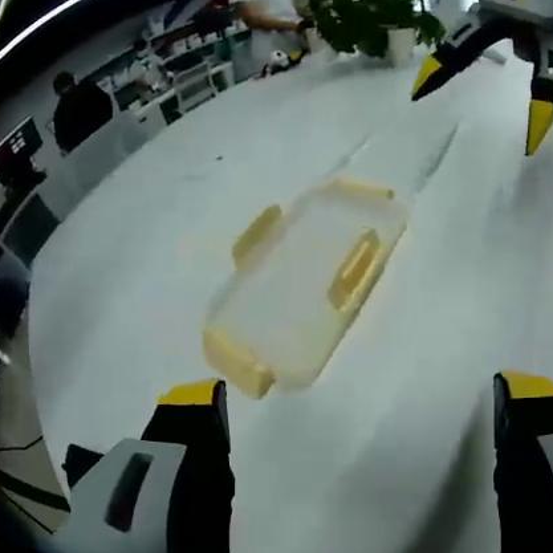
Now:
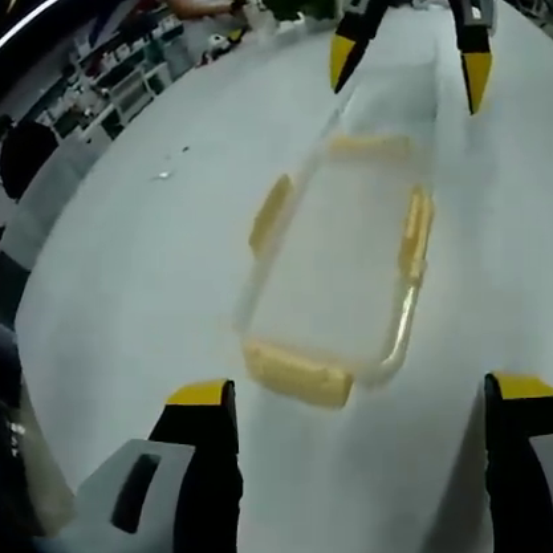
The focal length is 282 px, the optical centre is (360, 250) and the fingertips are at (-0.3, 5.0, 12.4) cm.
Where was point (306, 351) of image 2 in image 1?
[246, 346]
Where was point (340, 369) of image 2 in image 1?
[263, 365]
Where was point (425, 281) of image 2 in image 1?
[362, 313]
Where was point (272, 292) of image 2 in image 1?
[240, 297]
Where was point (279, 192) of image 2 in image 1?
[267, 219]
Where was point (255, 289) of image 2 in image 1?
[228, 292]
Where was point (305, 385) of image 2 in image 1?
[237, 371]
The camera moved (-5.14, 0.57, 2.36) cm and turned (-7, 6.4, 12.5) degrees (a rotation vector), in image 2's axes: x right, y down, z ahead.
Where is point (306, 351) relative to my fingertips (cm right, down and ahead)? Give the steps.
Match in image 1: (246, 346)
Lens distortion: too large to triangulate
Estimated depth ≈ 15.2 cm
Right of the camera ≈ -3.1 cm
Down from the camera ≈ 5.8 cm
Offset = (right, down, depth) - fingertips = (-3.1, 5.8, 15.2) - (-0.3, 5.0, 12.4) = (-2.8, 0.8, 2.8) cm
Between the fingers? no
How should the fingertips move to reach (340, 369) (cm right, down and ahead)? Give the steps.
Match in image 1: (263, 365)
Lens distortion: too large to triangulate
Estimated depth ≈ 13.7 cm
Right of the camera ≈ -1.1 cm
Down from the camera ≈ 6.2 cm
Offset = (right, down, depth) - fingertips = (-1.1, 6.2, 13.7) - (-0.3, 5.0, 12.4) = (-0.8, 1.2, 1.3) cm
Between the fingers? maybe
